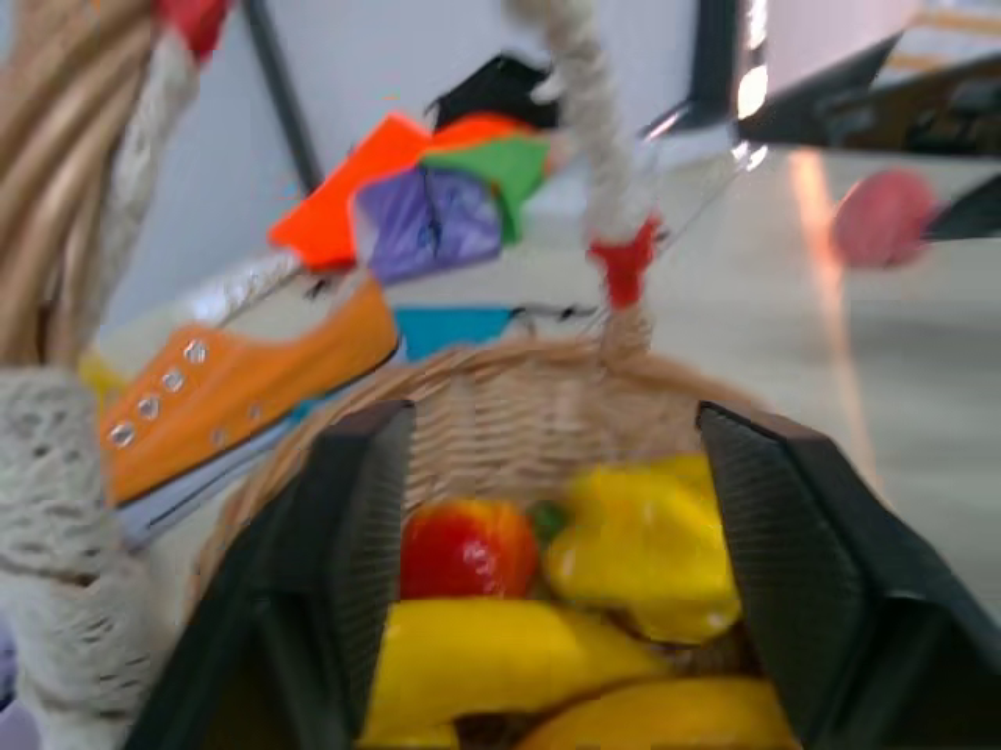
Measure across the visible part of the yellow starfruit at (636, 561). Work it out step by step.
Real size ≈ 6.3 cm
Opposite edges: (615, 467), (654, 641)
Apparent size = √((654 − 615)² + (641 − 467)²) = 178 px
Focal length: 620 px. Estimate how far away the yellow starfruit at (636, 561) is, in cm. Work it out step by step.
Distance from the camera = focal length × real size ÷ apparent size = 620 × 6.3 ÷ 178 = 21.9 cm
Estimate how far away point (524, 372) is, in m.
0.26
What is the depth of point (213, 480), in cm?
35.7
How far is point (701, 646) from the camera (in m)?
0.21
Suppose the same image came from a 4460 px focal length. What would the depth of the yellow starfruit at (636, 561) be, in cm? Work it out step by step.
Distance from the camera = focal length × real size ÷ apparent size = 4460 × 6.3 ÷ 178 = 157.9 cm
